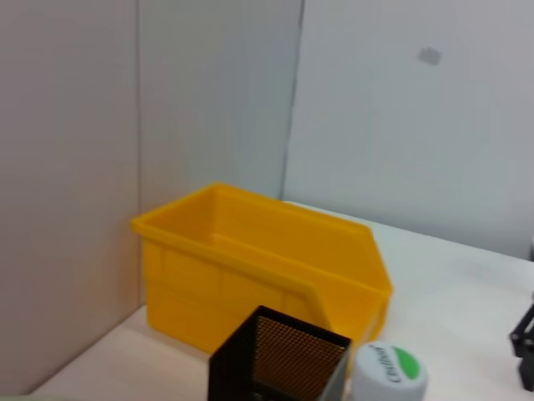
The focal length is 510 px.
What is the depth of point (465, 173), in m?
0.768
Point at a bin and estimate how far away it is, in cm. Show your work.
Location: (323, 279)
Edges: (144, 270), (381, 262)
Size in pixels = √((381 - 144)² + (270 - 262)²) = 237 px
Actual size ≈ 22.8 cm
Depth = focal length · actual size / size in pixels = 510 · 22.8 / 237 = 49.1 cm
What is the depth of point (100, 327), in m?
0.488
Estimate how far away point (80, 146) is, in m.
0.408
